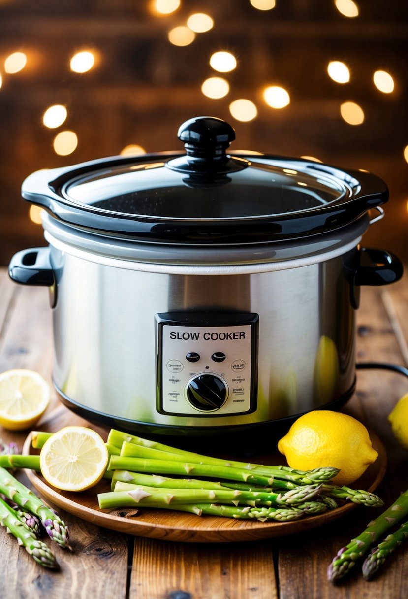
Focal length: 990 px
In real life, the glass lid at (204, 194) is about 329 mm long.
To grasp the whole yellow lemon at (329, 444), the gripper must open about 59 mm.
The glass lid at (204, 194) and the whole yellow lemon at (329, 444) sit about 245 mm from each other.
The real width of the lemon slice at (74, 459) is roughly 59 mm.
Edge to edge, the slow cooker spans 337 mm.
